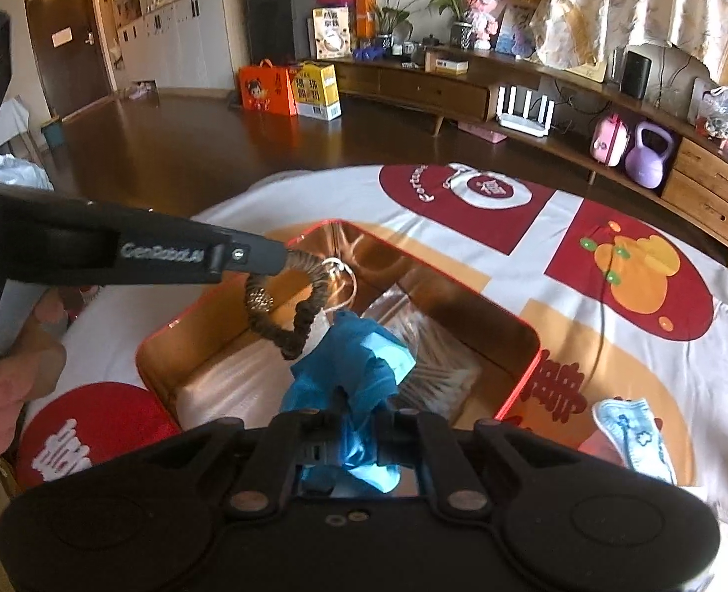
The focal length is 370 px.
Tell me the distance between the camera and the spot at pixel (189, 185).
~1.53 m
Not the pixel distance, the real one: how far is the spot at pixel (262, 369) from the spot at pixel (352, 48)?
~2.14 m
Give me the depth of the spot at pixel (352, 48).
~1.79 m
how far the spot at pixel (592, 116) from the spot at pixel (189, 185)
~1.92 m
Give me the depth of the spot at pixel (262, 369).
~0.22 m
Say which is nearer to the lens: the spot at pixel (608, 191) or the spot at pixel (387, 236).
the spot at pixel (387, 236)
